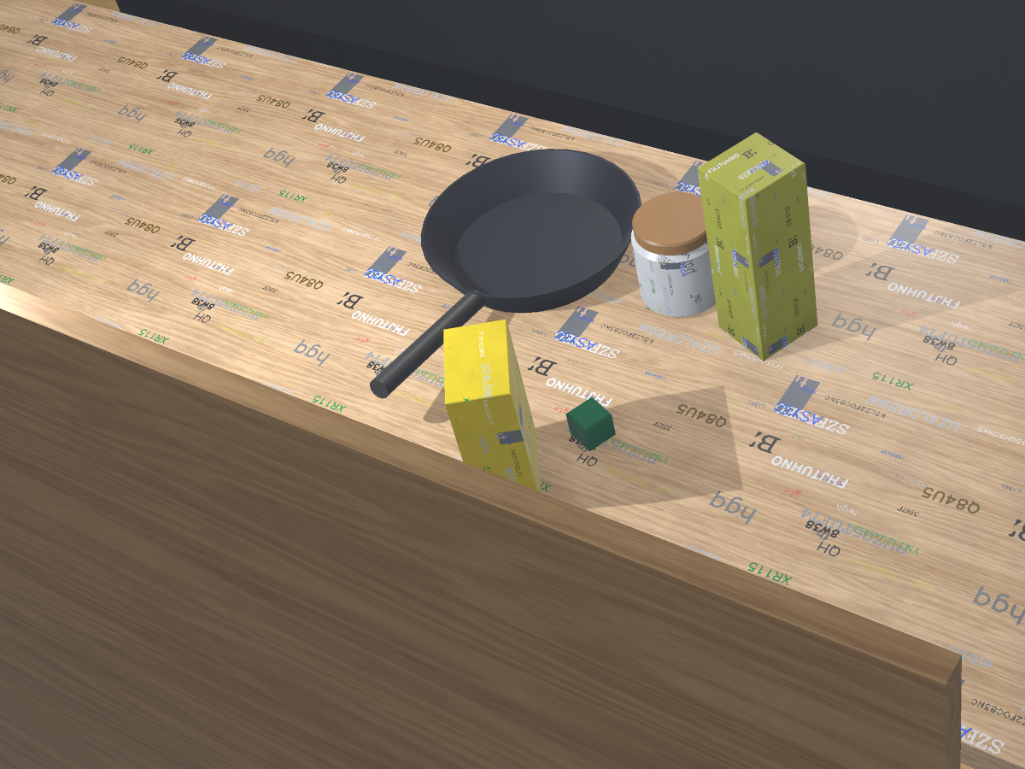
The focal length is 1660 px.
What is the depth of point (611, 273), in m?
1.75
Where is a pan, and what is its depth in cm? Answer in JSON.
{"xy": [521, 240], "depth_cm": 182.2}
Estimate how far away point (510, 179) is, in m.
1.87
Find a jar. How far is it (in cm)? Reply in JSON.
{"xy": [673, 255], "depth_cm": 163.5}
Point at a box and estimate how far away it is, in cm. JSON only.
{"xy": [489, 402], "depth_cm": 145.3}
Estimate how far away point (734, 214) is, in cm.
152.0
